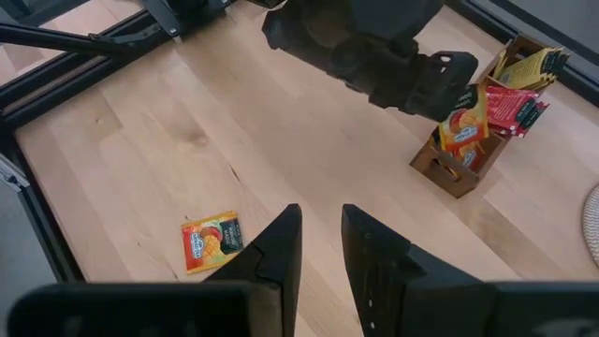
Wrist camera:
Tell me the distance from the viewpoint to the surface at (262,46). Measure in m. Digits only.
0.524

Need the camera-distance difference: the surface at (213,65) minus the surface at (353,17). Measure in m. Digits only.
0.324

Seen from the camera, which is farther off, the surface at (184,296) or the surface at (499,26)?
surface at (499,26)

What's the z-distance of the surface at (553,223) from the camera in m? Digits only.
0.389

How far is the surface at (499,26) to the surface at (184,296) in m? Digits only.
0.622

